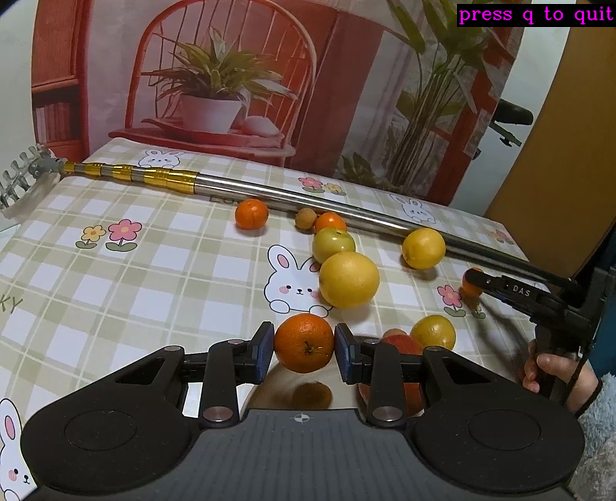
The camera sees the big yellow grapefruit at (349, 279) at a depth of 25.5 centimetres.
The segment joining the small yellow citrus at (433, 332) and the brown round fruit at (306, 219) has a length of 20.2 centimetres.
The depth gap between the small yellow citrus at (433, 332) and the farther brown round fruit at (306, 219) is 11.6 centimetres.
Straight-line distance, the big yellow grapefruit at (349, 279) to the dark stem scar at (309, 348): 12.8 centimetres.
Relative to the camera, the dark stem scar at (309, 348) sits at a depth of 13.5 centimetres.
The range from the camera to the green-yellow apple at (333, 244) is 29.8 centimetres.
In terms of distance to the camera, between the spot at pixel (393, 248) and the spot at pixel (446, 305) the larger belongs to the spot at pixel (393, 248).
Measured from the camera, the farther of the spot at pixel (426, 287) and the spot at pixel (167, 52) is the spot at pixel (167, 52).
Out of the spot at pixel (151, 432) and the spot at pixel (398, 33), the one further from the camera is the spot at pixel (398, 33).
